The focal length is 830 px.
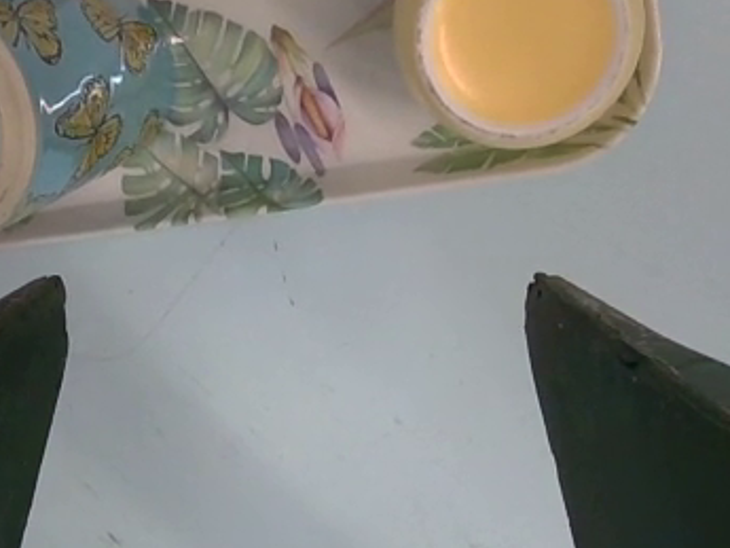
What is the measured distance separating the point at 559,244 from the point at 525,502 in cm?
12.2

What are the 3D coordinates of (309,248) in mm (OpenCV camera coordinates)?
(-24, -12, 362)

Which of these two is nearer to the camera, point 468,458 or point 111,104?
point 111,104

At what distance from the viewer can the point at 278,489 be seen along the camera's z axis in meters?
0.408

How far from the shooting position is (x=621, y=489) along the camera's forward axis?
0.363 ft

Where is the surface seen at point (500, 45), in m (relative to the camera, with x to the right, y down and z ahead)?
(0.036, -0.061, 0.220)

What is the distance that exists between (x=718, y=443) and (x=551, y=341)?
0.055 meters

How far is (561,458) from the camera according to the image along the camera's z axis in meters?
0.134

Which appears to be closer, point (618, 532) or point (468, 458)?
point (618, 532)

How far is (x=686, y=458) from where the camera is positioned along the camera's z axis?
0.300 ft

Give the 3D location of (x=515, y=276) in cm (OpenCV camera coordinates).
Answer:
(6.2, 0.0, 35.1)

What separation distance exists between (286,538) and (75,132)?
240 mm

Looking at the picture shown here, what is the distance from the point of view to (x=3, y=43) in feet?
0.760

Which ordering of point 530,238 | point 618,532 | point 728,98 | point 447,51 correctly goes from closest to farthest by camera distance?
point 618,532, point 447,51, point 728,98, point 530,238

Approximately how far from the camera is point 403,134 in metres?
0.335

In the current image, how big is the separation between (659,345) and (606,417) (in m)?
0.012

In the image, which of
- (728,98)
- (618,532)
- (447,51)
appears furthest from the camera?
(728,98)

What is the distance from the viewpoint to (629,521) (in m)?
0.108

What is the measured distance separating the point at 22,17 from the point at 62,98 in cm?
2.8

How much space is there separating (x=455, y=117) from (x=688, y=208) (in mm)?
144

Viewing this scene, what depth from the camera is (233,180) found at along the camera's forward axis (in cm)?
35.2

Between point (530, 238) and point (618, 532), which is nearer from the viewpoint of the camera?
point (618, 532)

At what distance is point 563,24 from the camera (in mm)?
216
